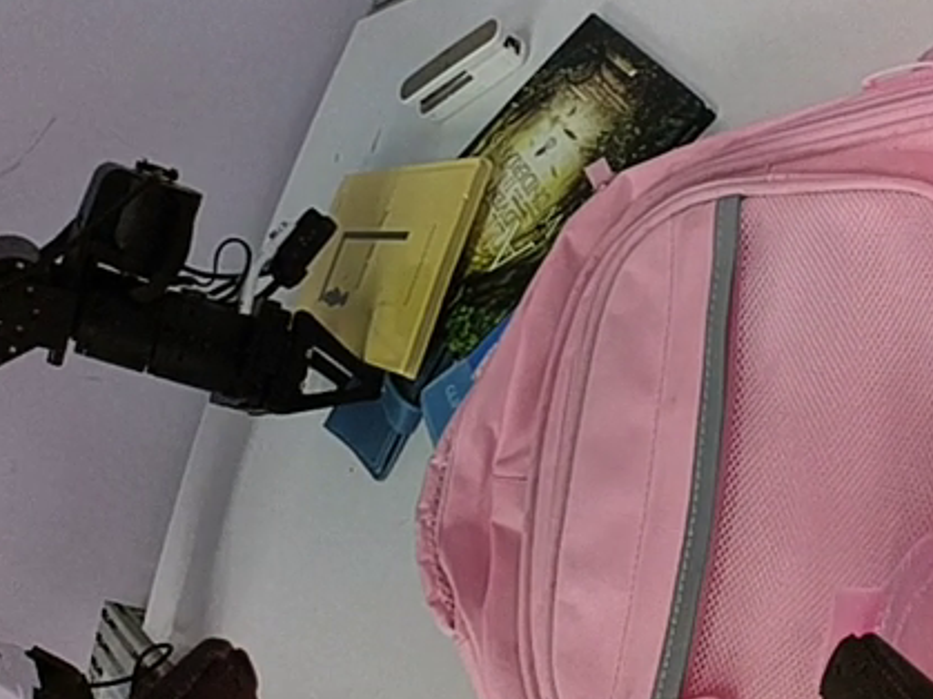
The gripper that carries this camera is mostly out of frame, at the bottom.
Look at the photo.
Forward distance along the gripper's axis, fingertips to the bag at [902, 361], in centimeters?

around 12.5 centimetres

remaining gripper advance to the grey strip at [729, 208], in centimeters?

around 19.1 centimetres

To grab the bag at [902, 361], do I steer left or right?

right

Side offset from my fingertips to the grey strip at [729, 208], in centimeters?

6.2 centimetres right

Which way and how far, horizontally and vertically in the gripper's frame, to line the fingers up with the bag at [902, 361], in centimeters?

10.7 centimetres right, 2.7 centimetres down

